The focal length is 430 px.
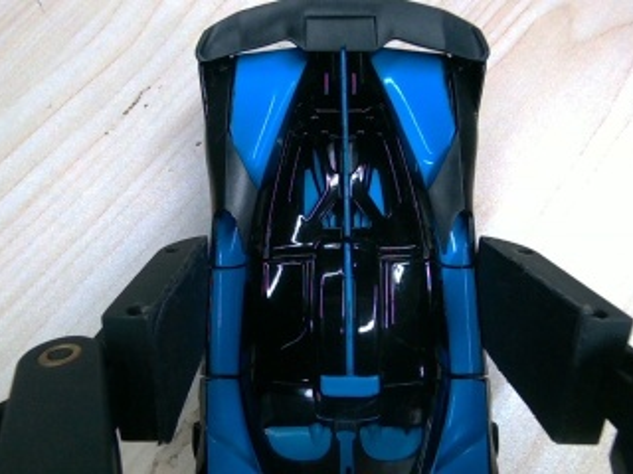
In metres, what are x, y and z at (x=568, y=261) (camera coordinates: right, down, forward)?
(0.071, 0.007, 0.123)

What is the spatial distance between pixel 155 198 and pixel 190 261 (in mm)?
60

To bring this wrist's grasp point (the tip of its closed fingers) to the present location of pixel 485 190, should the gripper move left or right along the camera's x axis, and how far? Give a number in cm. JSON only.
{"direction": "right", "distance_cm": 4.3}

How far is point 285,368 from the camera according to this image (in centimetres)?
8.1

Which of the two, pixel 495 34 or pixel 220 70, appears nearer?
pixel 220 70

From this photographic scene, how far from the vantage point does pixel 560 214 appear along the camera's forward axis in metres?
0.13

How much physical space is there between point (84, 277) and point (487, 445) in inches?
4.53

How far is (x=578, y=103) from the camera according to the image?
132 millimetres

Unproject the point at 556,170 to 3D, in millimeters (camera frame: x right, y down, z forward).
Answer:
(71, -20, 129)

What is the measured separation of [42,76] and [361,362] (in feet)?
0.46

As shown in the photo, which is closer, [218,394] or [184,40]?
[218,394]

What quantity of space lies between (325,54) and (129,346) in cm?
6.5

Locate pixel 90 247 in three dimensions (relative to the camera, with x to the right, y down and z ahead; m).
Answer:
(-0.069, 0.003, 0.128)

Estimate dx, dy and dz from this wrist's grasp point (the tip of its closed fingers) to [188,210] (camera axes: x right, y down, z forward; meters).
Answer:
(-0.045, -0.016, 0.016)

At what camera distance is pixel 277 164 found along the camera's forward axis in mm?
86

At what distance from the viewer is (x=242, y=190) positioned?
0.09 metres

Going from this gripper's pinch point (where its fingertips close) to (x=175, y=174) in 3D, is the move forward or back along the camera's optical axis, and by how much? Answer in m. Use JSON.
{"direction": "forward", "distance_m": 0.018}

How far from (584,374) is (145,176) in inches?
4.79

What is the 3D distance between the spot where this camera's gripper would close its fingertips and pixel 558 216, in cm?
6.6

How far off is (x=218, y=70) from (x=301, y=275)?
4.7 cm

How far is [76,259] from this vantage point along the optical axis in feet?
0.42

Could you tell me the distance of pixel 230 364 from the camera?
8.3 cm

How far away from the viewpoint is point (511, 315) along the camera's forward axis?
82mm

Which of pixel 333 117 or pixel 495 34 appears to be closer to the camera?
pixel 333 117

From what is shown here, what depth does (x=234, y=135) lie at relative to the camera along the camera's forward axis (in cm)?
8.7
